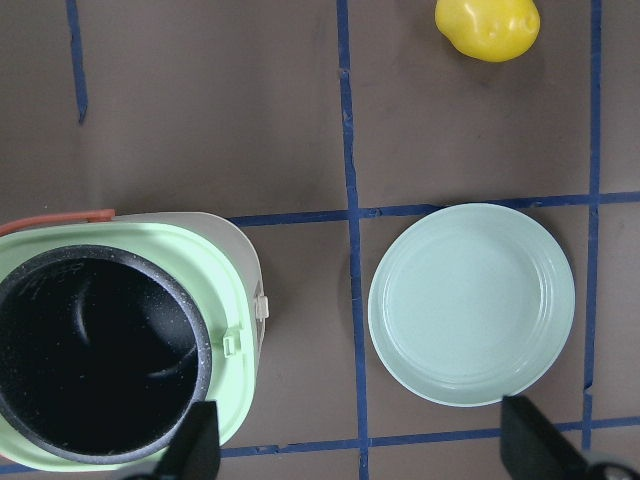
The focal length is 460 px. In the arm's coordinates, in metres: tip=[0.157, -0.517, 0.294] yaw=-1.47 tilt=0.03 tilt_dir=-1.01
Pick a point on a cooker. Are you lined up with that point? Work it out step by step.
Cooker: pixel (110, 351)
Going straight down, the gripper lands at: (328, 274)
Offset right in the image ≈ -0.184 m
Offset up in the image ≈ -0.049 m
Image right, in the arm's axes = (cos(yaw), sin(yaw)) = (cos(-1.47), sin(-1.47)) = (0.101, -0.995)
Image up, in the arm's axes = (-sin(yaw), cos(yaw)) = (0.995, 0.101)
Move = offset right × image right + offset up × image up = -0.184 × (0.101, -0.995) + (-0.049) × (0.995, 0.101) = (-0.067, 0.178) m
Goal = tip + move = (0.157, -0.517) + (-0.067, 0.178) = (0.090, -0.339) m
Length of the move = √((-0.067)² + 0.178²) = 0.190 m
Lined up (within 0.02 m)? 0.190 ≥ 0.02, so no
